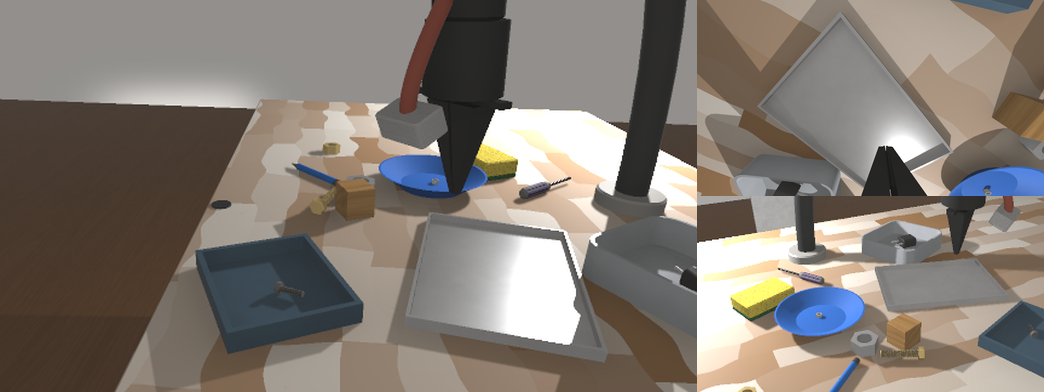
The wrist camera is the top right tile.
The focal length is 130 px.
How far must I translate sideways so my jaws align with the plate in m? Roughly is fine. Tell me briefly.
0.21 meters to the right, approximately.
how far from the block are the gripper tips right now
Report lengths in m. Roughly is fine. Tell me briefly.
approx 0.16 meters
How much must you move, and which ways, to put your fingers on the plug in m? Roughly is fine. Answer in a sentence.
Move 0.16 meters to the left, 0.17 meters down and 0.08 meters forward.
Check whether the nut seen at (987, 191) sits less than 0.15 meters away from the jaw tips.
no
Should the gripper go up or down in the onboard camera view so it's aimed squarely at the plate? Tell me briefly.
Looks like down.
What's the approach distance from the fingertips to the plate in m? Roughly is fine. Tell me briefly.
Looks like 0.08 meters.
